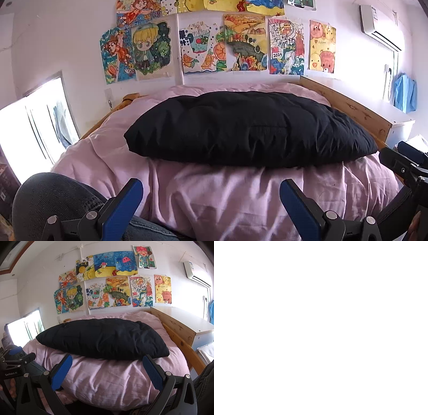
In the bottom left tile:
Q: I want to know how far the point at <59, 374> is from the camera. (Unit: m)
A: Measured from the camera, the point at <59, 374> is 0.069 meters away.
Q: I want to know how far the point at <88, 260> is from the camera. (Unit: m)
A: Measured from the camera, the point at <88, 260> is 0.794 meters away.
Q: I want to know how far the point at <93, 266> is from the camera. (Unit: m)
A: Measured from the camera, the point at <93, 266> is 0.820 meters away.
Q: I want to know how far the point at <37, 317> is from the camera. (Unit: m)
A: Measured from the camera, the point at <37, 317> is 1.276 meters away.
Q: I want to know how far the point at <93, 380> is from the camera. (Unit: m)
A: Measured from the camera, the point at <93, 380> is 0.229 meters away.
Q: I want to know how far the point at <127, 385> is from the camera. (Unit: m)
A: Measured from the camera, the point at <127, 385> is 0.202 meters away.
